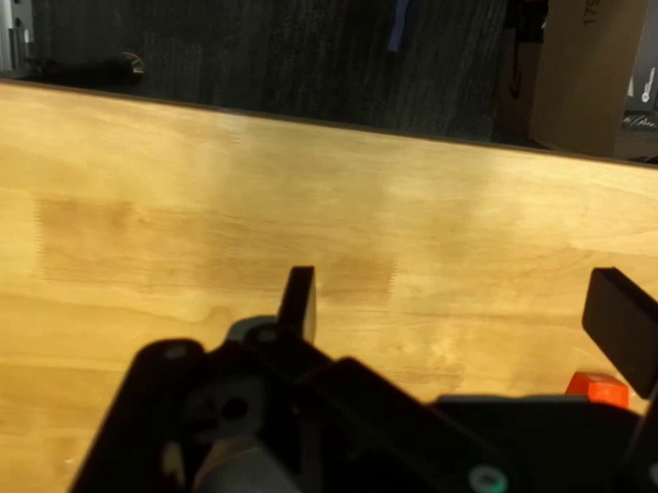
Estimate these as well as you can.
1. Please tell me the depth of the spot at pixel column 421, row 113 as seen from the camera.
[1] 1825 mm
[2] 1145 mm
2
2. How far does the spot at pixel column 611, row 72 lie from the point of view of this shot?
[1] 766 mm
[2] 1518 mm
1
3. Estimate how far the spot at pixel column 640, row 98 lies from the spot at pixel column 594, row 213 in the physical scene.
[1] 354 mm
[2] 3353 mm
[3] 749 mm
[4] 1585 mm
3
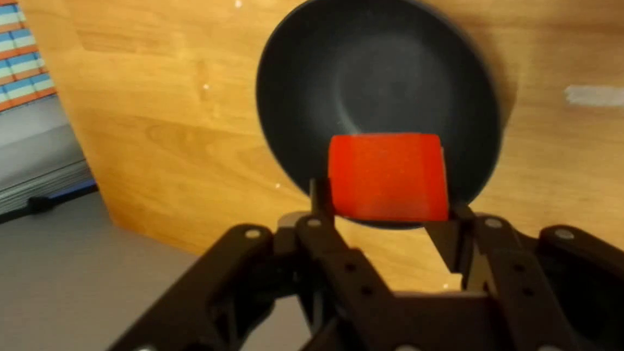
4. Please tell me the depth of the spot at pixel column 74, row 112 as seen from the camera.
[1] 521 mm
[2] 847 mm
1
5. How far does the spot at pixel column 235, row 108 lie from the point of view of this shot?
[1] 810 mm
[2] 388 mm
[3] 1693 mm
2
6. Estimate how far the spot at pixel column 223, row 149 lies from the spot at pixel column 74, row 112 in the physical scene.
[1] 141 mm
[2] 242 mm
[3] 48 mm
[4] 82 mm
2
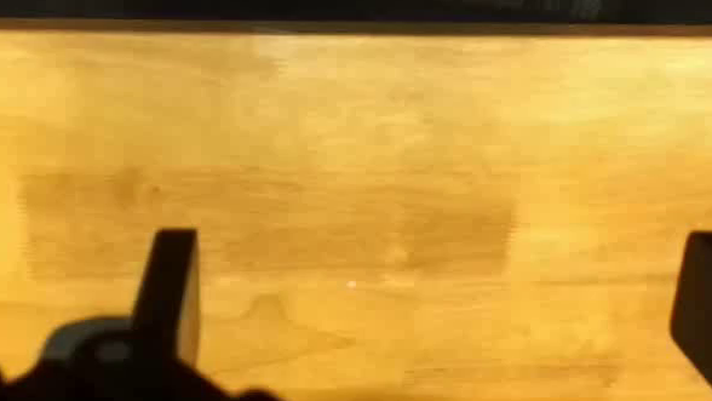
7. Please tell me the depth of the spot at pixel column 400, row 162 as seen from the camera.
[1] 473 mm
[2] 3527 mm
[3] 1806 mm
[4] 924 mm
1
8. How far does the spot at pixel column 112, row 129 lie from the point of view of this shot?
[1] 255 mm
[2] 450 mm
2
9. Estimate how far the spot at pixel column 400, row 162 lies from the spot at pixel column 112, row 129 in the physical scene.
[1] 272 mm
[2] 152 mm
2
